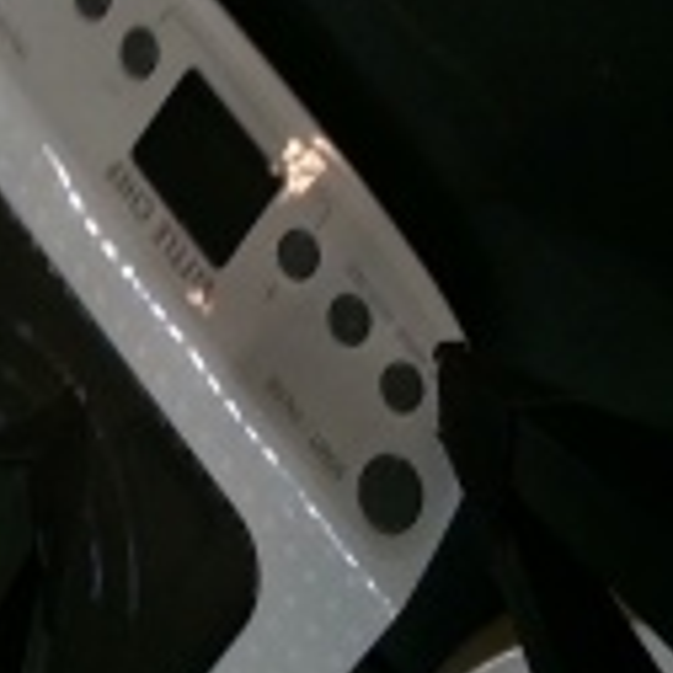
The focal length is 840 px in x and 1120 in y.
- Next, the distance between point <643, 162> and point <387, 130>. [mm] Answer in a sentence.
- The straight-line distance between point <643, 162> and point <387, 130> is 53 millimetres.
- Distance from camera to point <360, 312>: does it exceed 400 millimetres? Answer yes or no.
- no
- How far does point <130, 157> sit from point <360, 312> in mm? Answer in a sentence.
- From point <360, 312> to point <130, 157> it is 54 millimetres.
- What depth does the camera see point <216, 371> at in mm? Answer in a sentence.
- From the viewpoint of this photo, point <216, 371> is 169 millimetres away.
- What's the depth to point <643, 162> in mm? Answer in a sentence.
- Relative to the camera, point <643, 162> sits at a depth of 178 millimetres.
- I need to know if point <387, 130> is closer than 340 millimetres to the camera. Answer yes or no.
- yes
